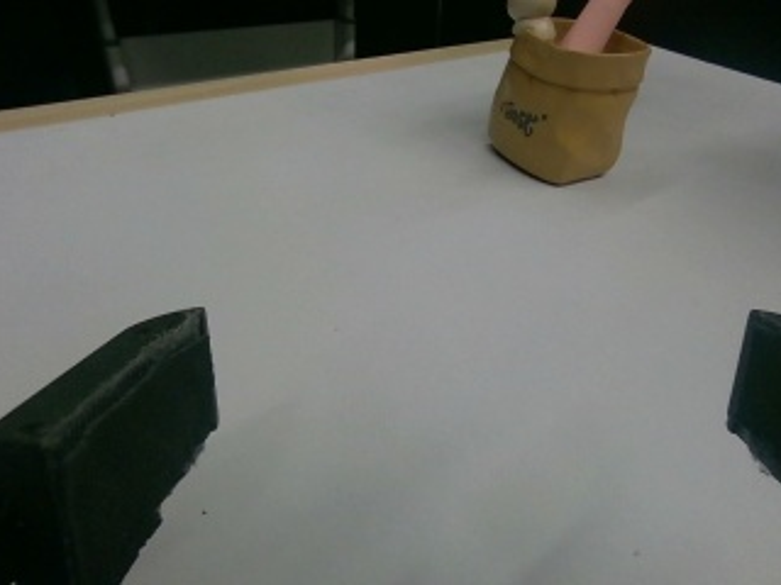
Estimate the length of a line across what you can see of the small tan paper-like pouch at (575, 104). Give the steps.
True size ≈ 7.4 cm
Opposite edges: (501, 81), (623, 119)
Size in pixels = √((623 − 501)² + (119 − 81)²) = 128 px
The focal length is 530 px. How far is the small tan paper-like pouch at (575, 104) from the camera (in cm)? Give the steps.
Depth = focal length × true size / size in pixels = 530 × 7.4 / 128 = 30.6 cm
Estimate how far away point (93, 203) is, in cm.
26.0
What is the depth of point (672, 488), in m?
0.168
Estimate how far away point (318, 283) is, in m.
0.229
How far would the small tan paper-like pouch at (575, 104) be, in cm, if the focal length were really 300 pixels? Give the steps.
Depth = focal length × true size / size in pixels = 300 × 7.4 / 128 = 17.3 cm
